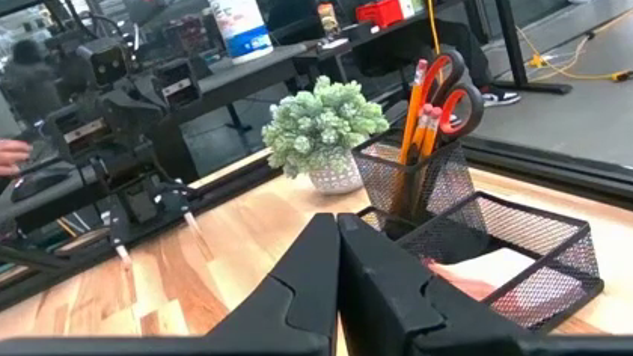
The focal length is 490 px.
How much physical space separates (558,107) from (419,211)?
8.899 feet

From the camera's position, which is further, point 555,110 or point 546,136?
point 555,110

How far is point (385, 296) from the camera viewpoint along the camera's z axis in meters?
0.069

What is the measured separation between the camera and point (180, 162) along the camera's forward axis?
3.480 ft

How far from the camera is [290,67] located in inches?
43.85

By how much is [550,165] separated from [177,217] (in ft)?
1.655

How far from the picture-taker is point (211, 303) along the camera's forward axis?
1.637 feet

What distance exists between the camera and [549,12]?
4606 millimetres

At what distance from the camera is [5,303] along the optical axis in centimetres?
67.0

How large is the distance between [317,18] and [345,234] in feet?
12.106

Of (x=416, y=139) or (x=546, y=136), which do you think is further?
(x=546, y=136)

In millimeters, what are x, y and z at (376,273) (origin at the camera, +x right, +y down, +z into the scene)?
(9, 15, 76)

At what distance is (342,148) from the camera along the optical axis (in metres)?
0.579

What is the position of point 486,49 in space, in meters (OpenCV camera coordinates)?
(1.330, -1.016, 3.827)

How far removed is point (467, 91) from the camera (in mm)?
380

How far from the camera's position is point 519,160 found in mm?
520

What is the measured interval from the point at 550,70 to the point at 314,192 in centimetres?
319.6

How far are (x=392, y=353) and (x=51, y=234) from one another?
99.0 cm

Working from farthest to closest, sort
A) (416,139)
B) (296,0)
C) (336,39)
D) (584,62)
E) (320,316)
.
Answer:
(296,0) → (584,62) → (336,39) → (416,139) → (320,316)

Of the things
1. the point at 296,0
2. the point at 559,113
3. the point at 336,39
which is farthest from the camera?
the point at 296,0

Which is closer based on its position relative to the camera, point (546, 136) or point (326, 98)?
point (326, 98)

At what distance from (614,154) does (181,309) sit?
7.181 feet

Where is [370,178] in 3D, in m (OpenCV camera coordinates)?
(0.051, 0.000, 0.468)
